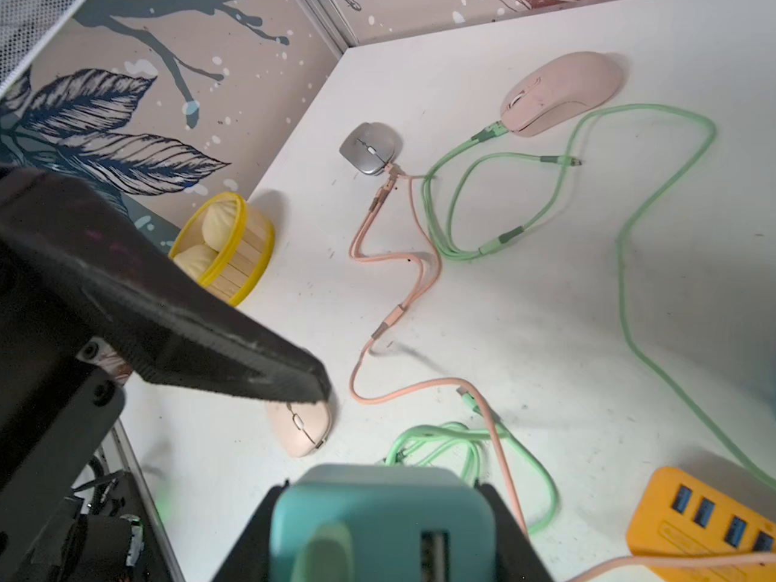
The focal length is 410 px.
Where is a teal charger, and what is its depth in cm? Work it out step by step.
Position in the image: (381, 569)
Edge pixels: (270, 552), (495, 552)
Apparent size = 495 − 270 = 225 px
True size ≈ 3.9 cm
Depth = focal length × true size ÷ apparent size = 410 × 3.9 ÷ 225 = 7.1 cm
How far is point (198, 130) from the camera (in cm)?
69.1
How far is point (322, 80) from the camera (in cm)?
81.7
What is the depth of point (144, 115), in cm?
63.5
